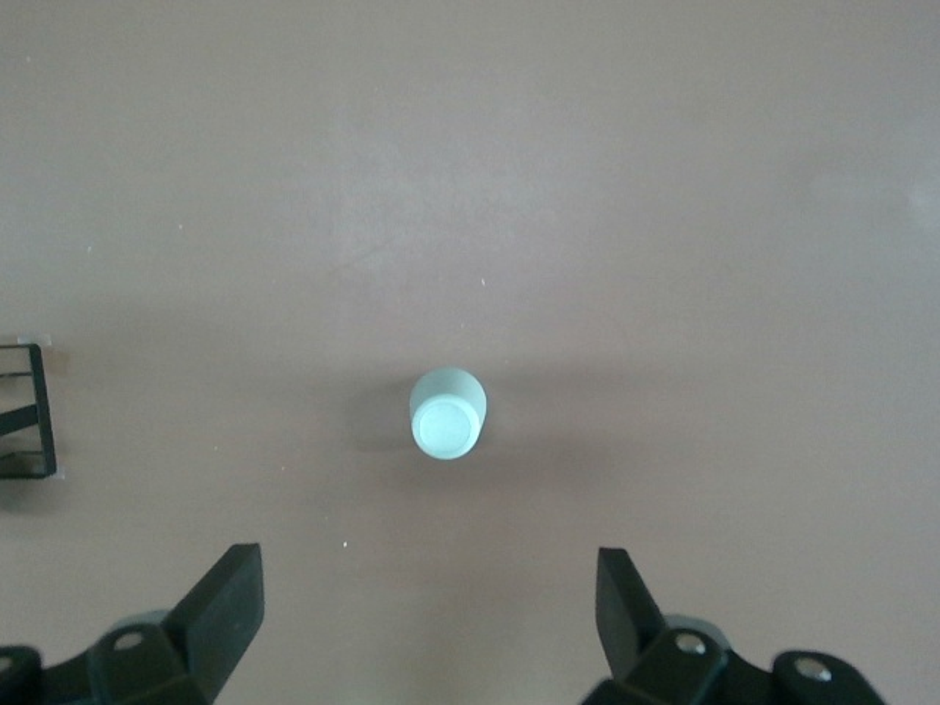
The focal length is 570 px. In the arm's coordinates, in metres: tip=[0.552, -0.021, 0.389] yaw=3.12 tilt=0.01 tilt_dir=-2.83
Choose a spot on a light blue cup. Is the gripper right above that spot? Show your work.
Light blue cup: at (448, 397)
Where the gripper would land: (453, 376)
Error right in the picture: about -0.003 m
Error up in the picture: about -0.010 m
Picture right, in the arm's axes = (cos(yaw), sin(yaw)) = (cos(3.12), sin(3.12)) = (-1.000, 0.022)
Picture up, in the arm's axes = (-sin(yaw), cos(yaw)) = (-0.022, -1.000)
Move = error right * picture right + error up * picture up = -0.003 * (-1.000, 0.022) + (-0.010) * (-0.022, -1.000) = (0.003, 0.010) m
New position = tip + move = (0.552, -0.021) + (0.003, 0.010) = (0.555, -0.011) m
Distance to move = sqrt(0.003^2 + 0.010^2) = 0.010 m
Lined up (within 0.02 m)? 0.010 < 0.02, so yes
